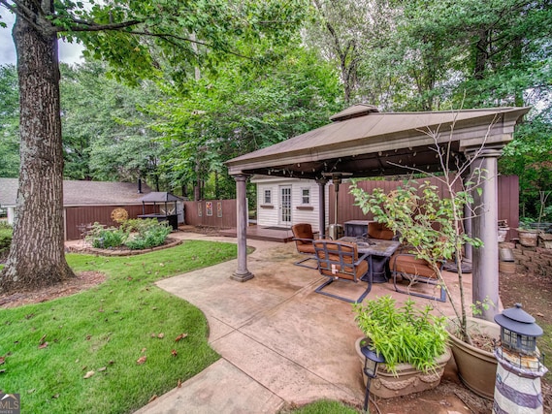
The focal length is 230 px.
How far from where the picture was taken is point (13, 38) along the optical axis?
12.9 ft

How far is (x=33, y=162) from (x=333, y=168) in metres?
6.32

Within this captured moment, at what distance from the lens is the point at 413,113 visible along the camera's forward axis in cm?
321

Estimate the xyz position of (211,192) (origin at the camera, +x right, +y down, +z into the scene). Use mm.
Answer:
(-6647, -1502, 23013)

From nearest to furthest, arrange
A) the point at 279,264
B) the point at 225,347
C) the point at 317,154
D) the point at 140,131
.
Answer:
the point at 225,347 → the point at 317,154 → the point at 279,264 → the point at 140,131

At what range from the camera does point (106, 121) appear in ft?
51.2

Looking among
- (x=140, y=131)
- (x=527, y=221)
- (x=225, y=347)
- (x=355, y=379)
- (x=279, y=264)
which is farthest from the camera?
(x=140, y=131)

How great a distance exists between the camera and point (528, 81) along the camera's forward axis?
233 inches

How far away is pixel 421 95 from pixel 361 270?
28.6 ft

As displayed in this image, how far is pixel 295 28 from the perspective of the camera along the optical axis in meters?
5.42

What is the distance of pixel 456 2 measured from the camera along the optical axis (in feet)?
21.9

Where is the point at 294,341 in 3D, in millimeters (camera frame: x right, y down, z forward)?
(203, 1546, 2603)

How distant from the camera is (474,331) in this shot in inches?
84.7

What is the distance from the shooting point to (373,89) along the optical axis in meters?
11.3

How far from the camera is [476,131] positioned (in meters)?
2.27

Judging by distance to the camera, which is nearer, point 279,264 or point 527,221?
point 279,264

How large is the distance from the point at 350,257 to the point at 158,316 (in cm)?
295

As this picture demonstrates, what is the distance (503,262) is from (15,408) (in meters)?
7.68

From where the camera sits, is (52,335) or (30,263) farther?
(30,263)

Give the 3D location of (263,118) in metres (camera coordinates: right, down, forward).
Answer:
(-0.53, -3.49, 8.91)

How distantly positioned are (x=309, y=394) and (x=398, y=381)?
2.33 feet

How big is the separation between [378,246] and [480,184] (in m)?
2.41
